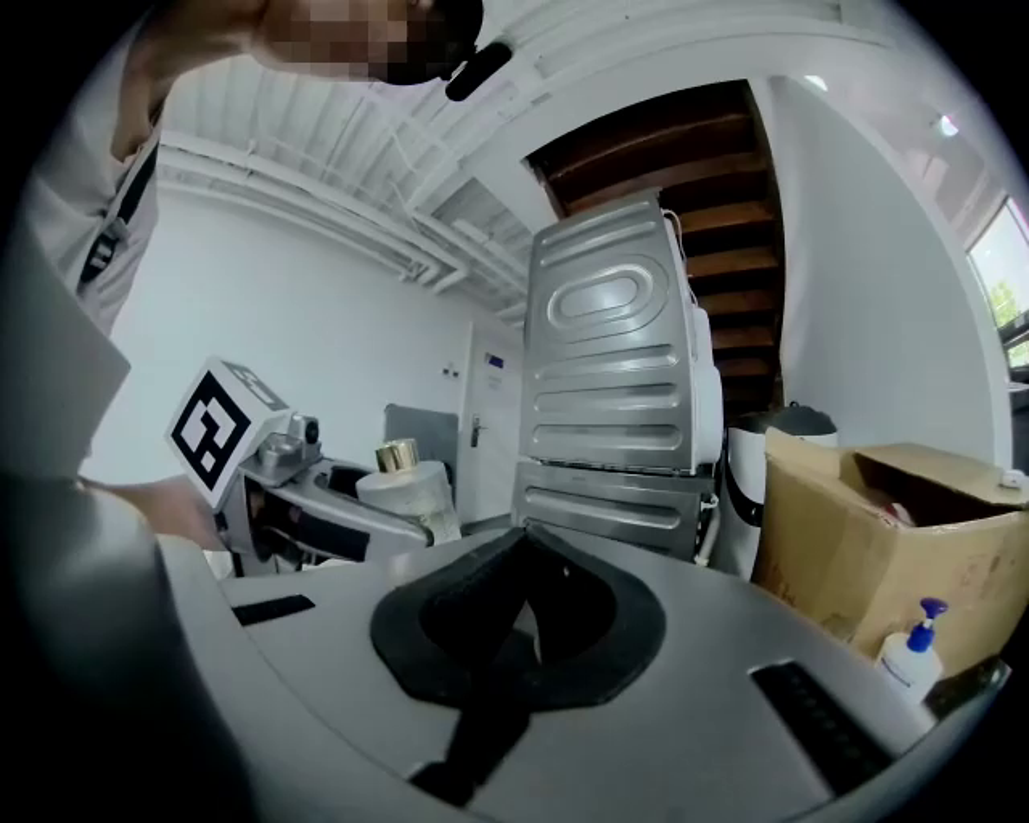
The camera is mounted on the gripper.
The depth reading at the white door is 253 centimeters.
